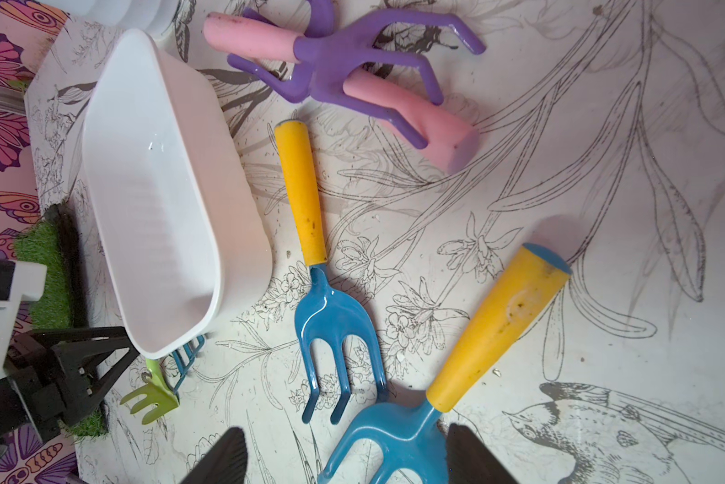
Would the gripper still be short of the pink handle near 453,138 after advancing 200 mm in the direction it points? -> No.
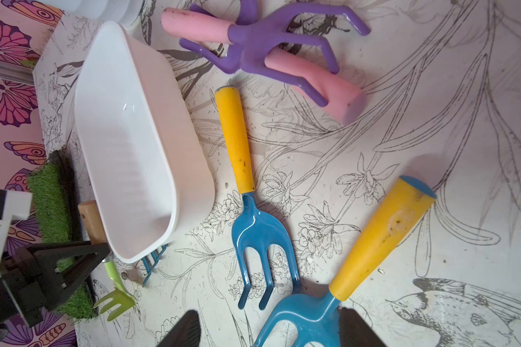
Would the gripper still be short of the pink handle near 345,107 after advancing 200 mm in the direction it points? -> No.
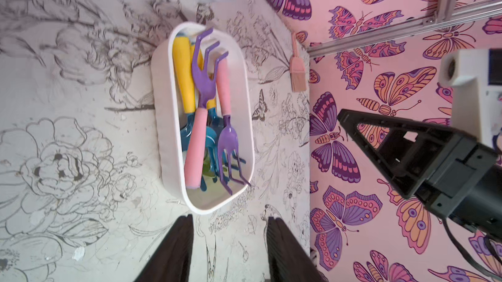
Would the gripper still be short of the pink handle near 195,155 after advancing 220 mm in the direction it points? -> No.
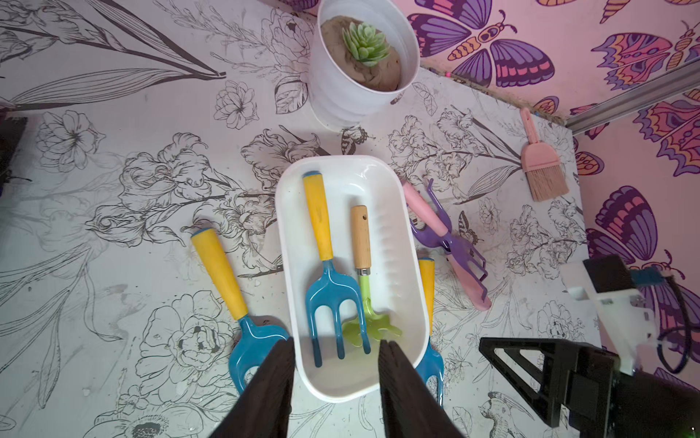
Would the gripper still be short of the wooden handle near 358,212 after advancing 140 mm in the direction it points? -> Yes.
